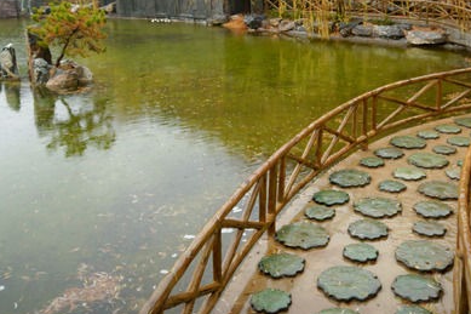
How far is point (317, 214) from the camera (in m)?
5.566
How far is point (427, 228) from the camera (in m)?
5.160
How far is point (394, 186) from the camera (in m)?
6.133
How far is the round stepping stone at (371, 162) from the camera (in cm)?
691.0
